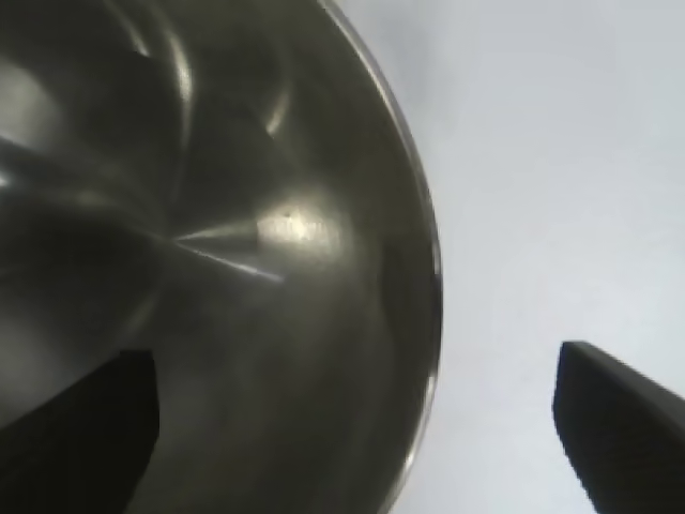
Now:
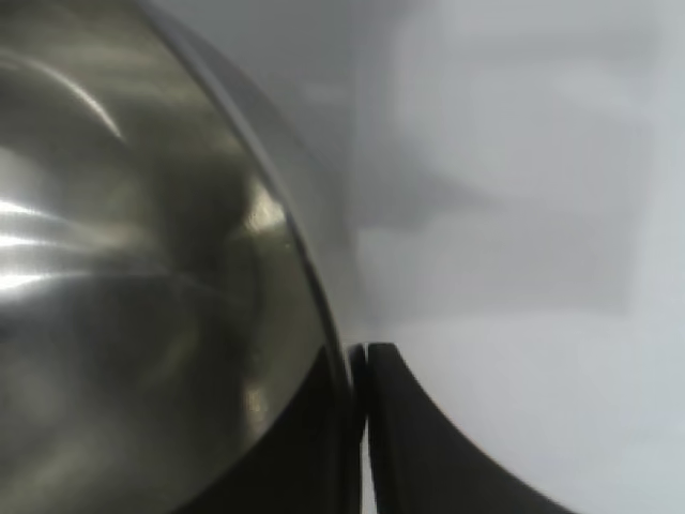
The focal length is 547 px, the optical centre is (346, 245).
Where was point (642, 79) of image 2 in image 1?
[477, 83]
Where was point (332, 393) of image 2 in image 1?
on the gripper
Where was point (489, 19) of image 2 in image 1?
[366, 14]
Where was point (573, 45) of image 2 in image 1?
[429, 48]
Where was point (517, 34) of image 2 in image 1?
[387, 31]
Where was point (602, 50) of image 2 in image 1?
[450, 56]
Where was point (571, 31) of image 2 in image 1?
[428, 36]
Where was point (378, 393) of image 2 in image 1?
on the gripper
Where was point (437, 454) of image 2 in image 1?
on the gripper
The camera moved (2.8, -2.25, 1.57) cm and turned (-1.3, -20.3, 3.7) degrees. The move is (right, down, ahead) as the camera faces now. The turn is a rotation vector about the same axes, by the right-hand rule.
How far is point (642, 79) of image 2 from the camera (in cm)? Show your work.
In image 1: (477, 83)
Lens distortion: small
Corrected for the turn = (477, 83) rotated by (1.3, 20.3, -3.7) degrees = (700, 24)
Shift in x = 700 - 642 = 58 px
Pixels from centre = 700 - 346 = 354 px
Depth = (focal length · move right - pixels from centre · move ahead) / shift = (547 · 2.8 - 354 · 1.57) / 58 = (1531.6 - 555.78) / 58 = 975.82 / 58 = 16.8 cm
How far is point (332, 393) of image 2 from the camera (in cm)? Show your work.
In image 1: it moves with the camera, so can't triangulate
Depth ≈ 9.5 cm
